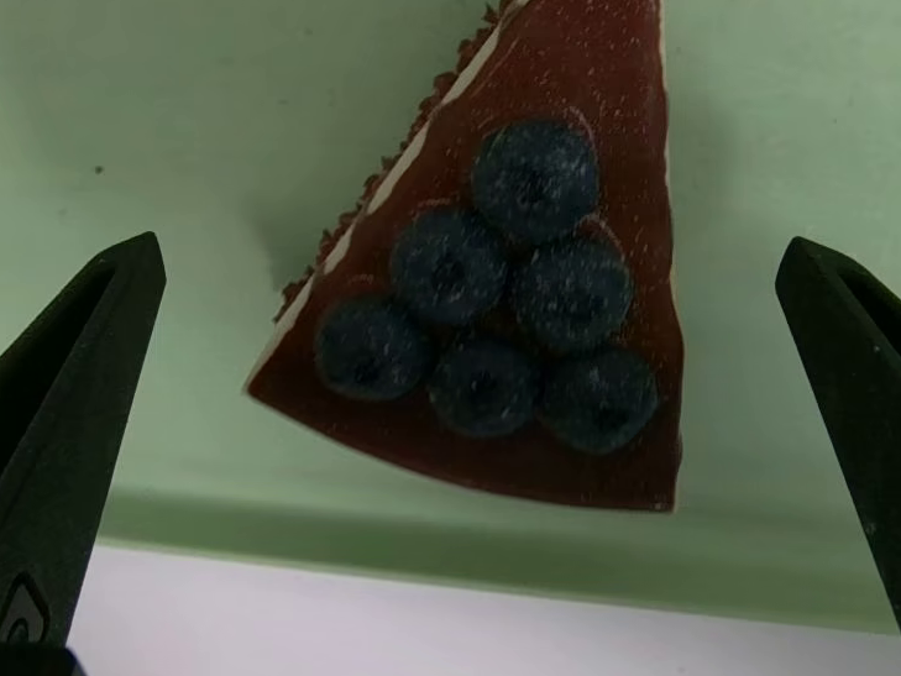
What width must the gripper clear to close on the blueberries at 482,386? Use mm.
14 millimetres
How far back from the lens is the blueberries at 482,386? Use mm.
110 millimetres
